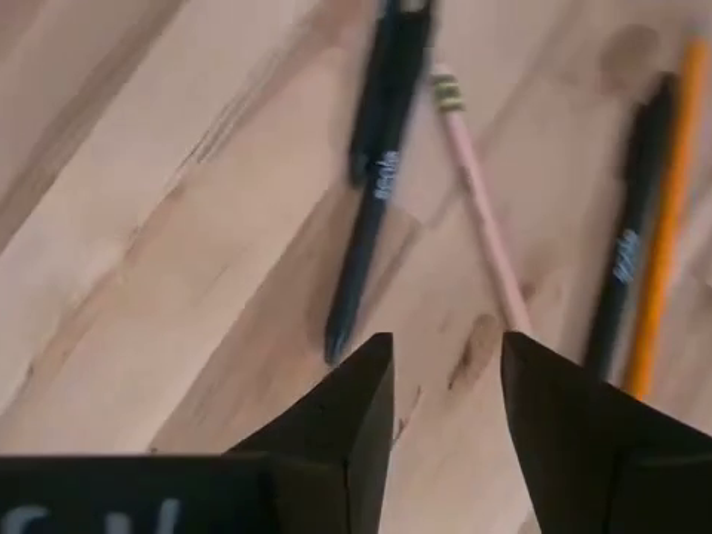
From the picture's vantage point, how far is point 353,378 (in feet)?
0.265

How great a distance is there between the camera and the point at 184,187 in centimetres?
19.1

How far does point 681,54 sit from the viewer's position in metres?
0.178

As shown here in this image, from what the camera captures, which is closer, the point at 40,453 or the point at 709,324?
the point at 709,324

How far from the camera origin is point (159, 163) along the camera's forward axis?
0.192 metres

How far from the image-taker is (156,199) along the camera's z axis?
0.628ft

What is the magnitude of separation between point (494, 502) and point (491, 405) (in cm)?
3.5

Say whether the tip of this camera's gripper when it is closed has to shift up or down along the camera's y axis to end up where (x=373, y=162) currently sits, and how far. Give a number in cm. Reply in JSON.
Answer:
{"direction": "up", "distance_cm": 5.7}

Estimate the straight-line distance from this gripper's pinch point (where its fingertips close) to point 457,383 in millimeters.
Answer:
75

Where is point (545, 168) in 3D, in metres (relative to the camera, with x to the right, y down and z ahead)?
(0.073, -0.038, 0.179)

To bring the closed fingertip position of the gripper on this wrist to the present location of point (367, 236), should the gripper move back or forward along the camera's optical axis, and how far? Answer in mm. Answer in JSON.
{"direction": "forward", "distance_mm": 68}

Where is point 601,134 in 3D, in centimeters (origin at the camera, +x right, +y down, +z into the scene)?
(9.6, -5.2, 17.8)

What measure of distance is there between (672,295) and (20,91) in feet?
0.861

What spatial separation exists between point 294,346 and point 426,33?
12.7 centimetres

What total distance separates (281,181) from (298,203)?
11 mm

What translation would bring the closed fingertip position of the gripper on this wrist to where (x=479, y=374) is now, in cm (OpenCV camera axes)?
(2.4, 2.1, 6.9)

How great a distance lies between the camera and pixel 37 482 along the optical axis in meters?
0.037

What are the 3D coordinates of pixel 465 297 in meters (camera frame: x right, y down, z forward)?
(0.041, 0.011, 0.179)

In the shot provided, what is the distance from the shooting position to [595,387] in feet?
0.236

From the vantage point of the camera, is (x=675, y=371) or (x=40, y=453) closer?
(x=675, y=371)

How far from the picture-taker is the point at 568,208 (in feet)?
0.582

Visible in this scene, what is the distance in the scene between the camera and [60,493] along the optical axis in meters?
0.037

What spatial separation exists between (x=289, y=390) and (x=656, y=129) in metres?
0.169

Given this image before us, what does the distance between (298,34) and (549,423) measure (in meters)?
0.173
